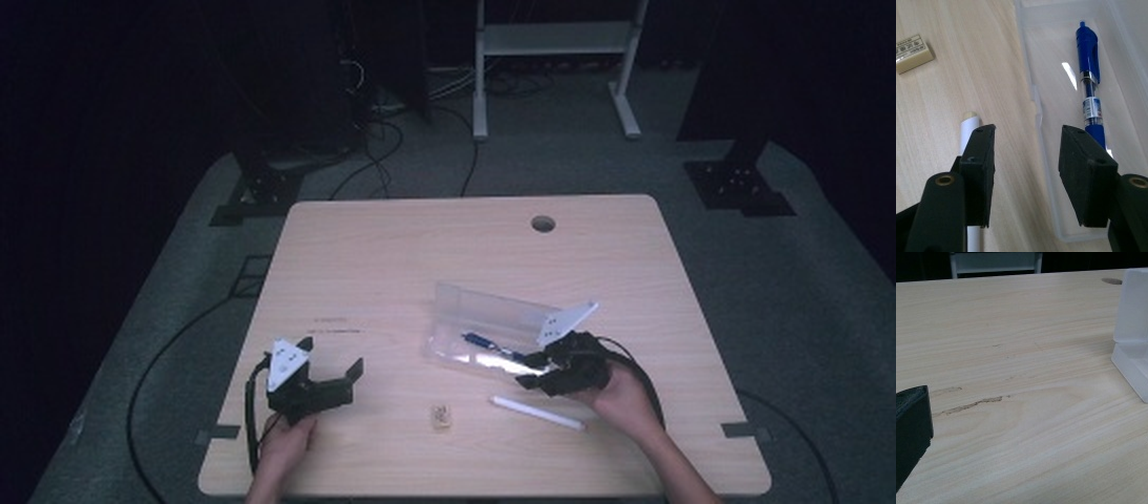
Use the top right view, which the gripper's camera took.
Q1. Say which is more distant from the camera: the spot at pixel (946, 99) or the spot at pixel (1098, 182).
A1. spot at pixel (946, 99)

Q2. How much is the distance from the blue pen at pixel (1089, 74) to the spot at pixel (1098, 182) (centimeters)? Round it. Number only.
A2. 11

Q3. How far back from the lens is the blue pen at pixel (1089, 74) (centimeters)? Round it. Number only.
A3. 17

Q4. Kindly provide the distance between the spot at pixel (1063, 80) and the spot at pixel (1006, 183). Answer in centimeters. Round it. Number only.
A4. 9

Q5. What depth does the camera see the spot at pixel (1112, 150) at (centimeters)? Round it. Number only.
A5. 16

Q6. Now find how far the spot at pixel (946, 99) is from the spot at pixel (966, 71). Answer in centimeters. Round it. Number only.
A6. 3

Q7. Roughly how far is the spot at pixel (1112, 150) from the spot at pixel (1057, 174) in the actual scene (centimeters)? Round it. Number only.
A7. 4

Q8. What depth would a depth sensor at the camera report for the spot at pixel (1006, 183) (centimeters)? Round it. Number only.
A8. 15

